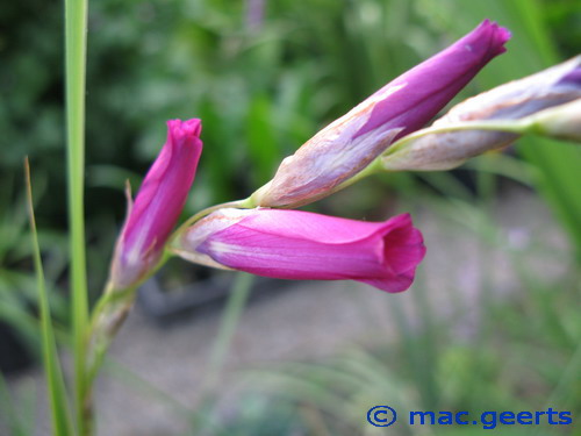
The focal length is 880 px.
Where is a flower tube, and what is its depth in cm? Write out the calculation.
Location: (380, 120)
Edges: (264, 206), (506, 29)
Span in pixels = sqrt((506 - 264)**2 + (206 - 29)**2) = 300 px
True span ~ 4.0 cm
Distance from the camera = focal length * true span / span in pixels = 880 * 4.0 / 300 = 11.7 cm
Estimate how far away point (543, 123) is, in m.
0.102
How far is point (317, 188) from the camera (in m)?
0.119
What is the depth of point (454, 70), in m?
0.116
